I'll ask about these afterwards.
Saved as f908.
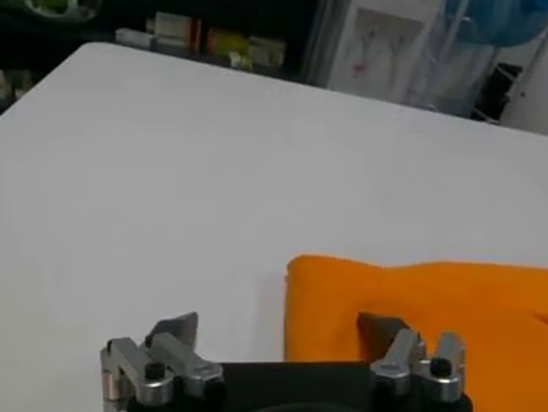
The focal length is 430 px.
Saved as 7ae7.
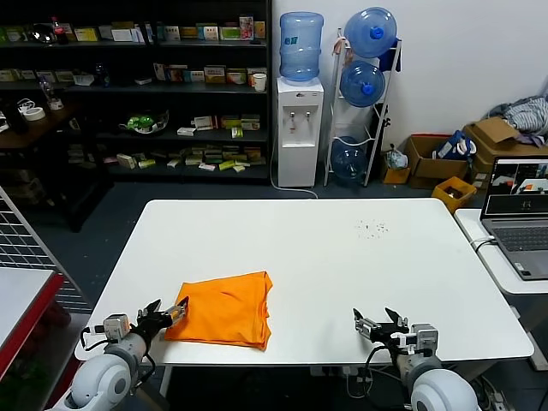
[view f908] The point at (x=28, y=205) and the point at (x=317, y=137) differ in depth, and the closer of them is the point at (x=28, y=205).
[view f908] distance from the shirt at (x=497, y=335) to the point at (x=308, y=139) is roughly 27 centimetres
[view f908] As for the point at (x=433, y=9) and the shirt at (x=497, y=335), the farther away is the point at (x=433, y=9).
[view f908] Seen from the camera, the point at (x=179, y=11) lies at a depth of 176 centimetres.
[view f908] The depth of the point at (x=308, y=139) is 47 centimetres.
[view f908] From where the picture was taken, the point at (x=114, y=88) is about 46 centimetres away.
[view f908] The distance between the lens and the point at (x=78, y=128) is 38 centimetres.
